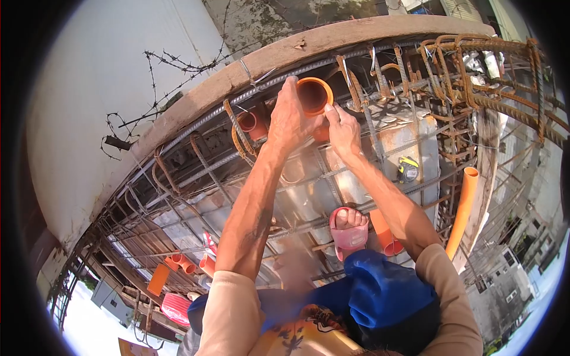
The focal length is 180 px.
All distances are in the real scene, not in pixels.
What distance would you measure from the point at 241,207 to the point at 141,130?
0.956 meters

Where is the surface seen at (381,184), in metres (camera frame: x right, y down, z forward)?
(0.151, 0.006, 0.299)

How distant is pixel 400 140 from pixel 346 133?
0.188 meters

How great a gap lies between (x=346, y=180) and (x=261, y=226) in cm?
26.6

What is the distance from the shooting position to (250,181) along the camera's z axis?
298mm

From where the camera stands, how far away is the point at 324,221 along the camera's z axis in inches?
19.17

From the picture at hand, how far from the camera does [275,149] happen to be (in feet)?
1.048

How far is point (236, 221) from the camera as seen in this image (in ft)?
0.863

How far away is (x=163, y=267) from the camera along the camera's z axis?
746 mm

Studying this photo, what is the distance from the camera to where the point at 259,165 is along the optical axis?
0.314 metres

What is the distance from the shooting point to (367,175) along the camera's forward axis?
31.3cm

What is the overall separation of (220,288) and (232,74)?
0.351 meters

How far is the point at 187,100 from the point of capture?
30.2 cm

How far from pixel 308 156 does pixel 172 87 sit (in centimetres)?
207.4

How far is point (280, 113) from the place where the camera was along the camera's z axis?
31.1cm

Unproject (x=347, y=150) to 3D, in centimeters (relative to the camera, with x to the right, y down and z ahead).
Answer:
(9.3, -5.5, 32.4)

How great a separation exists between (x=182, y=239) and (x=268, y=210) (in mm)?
565

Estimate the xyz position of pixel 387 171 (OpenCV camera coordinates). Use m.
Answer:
(0.241, -0.025, 0.445)
